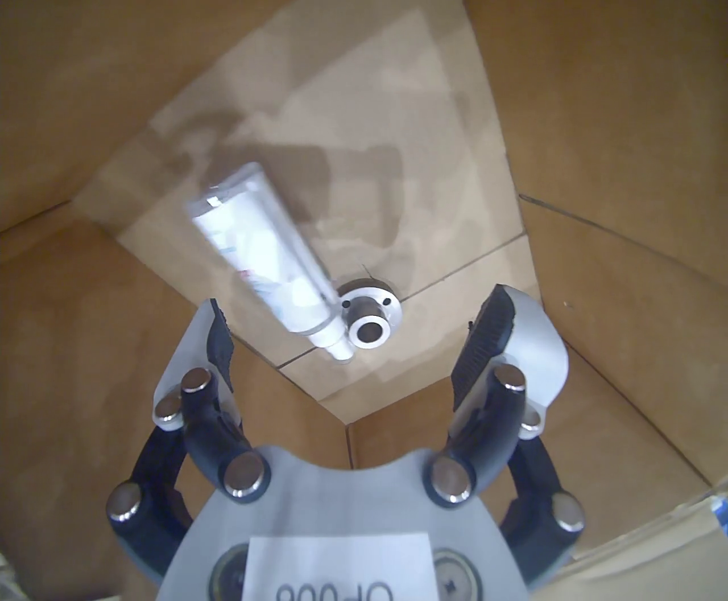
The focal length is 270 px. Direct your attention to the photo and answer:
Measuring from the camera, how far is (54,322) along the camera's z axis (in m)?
0.110

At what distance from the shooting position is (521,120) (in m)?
0.132

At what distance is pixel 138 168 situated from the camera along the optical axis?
0.138 metres

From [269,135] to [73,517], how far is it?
0.176 metres

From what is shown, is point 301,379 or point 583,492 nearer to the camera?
point 583,492

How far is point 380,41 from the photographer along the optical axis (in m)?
0.122

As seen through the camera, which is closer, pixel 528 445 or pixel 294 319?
pixel 528 445

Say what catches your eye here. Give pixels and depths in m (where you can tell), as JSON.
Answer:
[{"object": "white squeeze tube", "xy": [266, 263]}, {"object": "small metal flange", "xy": [368, 319], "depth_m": 0.187}, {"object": "cardboard box", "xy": [597, 143], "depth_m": 0.099}]

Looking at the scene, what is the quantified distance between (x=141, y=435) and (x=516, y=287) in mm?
258

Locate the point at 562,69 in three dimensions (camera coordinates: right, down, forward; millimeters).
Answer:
(81, -84, 93)

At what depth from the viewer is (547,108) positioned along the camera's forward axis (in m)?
0.112

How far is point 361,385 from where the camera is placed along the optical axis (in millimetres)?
261

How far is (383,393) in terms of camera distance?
0.899ft

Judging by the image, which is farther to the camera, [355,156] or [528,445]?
[355,156]

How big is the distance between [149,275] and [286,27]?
0.153 meters

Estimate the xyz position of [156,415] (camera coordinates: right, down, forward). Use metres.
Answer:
(-0.056, 0.035, 0.076)

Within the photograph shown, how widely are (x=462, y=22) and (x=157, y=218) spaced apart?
189mm

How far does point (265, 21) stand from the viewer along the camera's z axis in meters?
0.112
